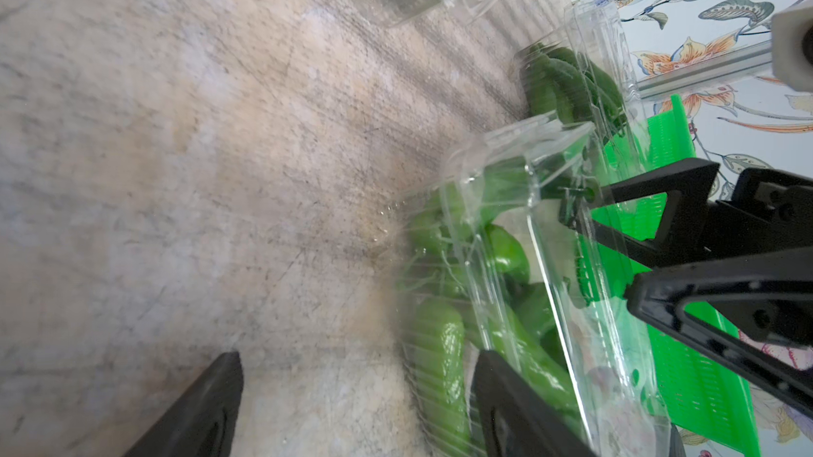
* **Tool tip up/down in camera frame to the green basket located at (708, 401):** down
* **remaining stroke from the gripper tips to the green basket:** 114 mm
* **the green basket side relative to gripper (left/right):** right
